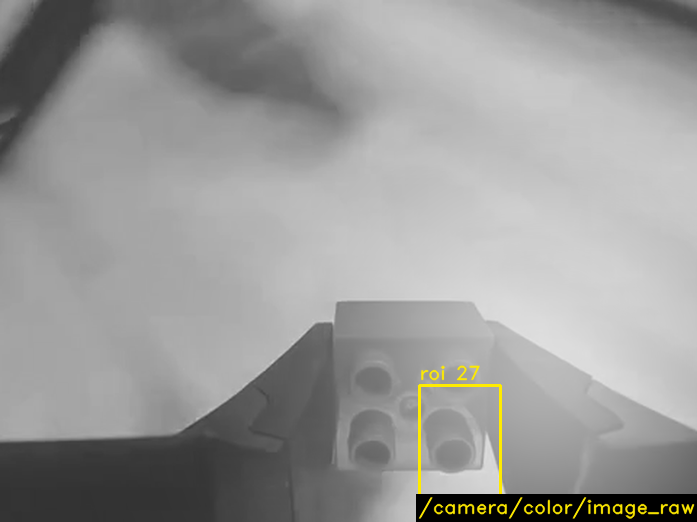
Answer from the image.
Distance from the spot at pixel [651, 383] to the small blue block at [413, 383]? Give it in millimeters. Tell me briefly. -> The distance is about 168 mm.
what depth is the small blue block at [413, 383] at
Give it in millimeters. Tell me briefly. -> Maybe 90 mm.
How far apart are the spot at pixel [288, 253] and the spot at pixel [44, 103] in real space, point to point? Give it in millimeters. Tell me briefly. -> That's roughly 305 mm.
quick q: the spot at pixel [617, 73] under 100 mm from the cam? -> No.
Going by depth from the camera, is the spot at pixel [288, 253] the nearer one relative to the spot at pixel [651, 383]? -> No.
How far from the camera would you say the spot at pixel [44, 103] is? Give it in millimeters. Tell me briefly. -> Roughly 431 mm.
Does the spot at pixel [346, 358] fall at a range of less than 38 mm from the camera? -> No.
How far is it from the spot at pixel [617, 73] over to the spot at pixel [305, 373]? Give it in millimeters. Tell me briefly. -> ~240 mm
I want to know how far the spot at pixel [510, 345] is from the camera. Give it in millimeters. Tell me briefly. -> I'd estimate 89 mm.
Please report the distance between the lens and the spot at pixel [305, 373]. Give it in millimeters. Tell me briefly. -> 79 mm from the camera.
